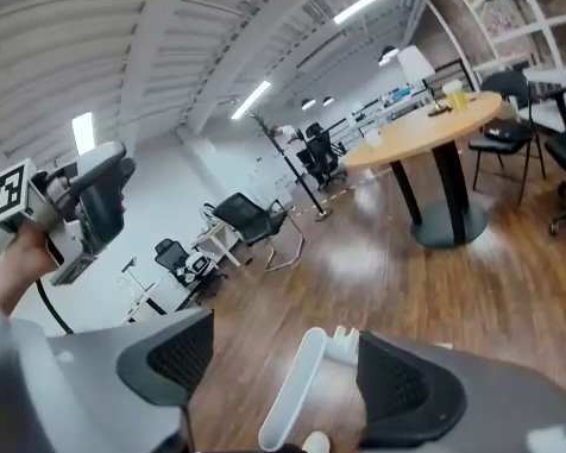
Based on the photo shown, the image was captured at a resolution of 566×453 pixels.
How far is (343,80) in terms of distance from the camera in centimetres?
393.8

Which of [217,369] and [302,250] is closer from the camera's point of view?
[217,369]

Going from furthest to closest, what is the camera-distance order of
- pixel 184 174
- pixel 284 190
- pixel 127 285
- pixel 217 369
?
pixel 284 190 > pixel 184 174 > pixel 127 285 > pixel 217 369

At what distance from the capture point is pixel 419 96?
1.643 m

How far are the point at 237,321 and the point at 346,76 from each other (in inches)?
230.27

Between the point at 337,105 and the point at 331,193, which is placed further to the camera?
the point at 337,105

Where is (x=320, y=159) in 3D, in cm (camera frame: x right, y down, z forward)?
(63.3, -113.3, 290.6)

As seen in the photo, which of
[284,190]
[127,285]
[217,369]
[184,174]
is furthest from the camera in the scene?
[284,190]

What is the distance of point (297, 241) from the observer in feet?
7.414

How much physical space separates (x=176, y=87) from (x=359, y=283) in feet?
11.620

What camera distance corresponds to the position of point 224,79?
240.8 cm

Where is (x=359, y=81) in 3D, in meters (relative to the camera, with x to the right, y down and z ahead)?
(2.021, -3.863, 3.783)

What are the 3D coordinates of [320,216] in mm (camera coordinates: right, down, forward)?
(504, -129, 2378)

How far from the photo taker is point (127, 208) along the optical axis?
8.364 feet

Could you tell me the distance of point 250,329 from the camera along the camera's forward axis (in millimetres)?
1416

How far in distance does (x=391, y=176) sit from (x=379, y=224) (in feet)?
3.229

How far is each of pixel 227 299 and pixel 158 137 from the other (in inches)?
138.50

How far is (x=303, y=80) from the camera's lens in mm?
4313

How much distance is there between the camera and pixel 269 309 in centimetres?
150.8

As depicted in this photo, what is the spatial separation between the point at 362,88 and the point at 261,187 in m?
3.838

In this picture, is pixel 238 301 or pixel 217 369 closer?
pixel 217 369

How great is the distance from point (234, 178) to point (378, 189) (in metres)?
3.135

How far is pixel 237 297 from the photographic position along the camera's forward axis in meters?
2.026
